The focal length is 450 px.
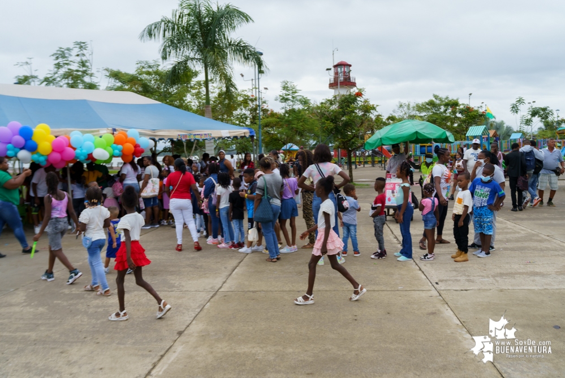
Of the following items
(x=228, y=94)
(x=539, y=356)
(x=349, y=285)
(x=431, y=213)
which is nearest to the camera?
(x=539, y=356)

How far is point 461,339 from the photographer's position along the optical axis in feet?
13.7

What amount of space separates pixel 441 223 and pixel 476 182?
1207 mm

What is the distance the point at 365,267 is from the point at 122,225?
11.8 feet

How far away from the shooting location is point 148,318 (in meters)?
4.97

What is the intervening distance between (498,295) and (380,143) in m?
7.57

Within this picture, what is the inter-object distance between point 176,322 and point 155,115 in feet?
33.0

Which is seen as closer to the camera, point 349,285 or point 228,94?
point 349,285

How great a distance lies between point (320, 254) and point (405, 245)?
8.10 feet

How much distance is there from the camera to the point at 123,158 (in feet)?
35.0

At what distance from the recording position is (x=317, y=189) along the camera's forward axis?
5.25 meters

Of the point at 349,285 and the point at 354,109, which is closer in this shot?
the point at 349,285

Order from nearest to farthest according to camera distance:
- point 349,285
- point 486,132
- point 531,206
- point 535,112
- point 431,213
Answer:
point 349,285 < point 431,213 < point 531,206 < point 486,132 < point 535,112

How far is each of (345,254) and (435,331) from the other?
3191 mm

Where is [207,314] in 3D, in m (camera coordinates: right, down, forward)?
(-0.84, 1.40, 5.04)

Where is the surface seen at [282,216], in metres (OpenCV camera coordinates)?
(0.00, 0.48, 7.80)

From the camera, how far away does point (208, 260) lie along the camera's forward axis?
7559 mm

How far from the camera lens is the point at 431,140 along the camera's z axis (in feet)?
39.2

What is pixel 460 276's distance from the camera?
608 centimetres

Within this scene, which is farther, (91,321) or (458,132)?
(458,132)

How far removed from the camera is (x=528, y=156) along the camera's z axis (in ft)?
39.2

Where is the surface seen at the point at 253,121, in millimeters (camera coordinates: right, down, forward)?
(-1731, -3962, 26500)

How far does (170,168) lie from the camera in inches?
445
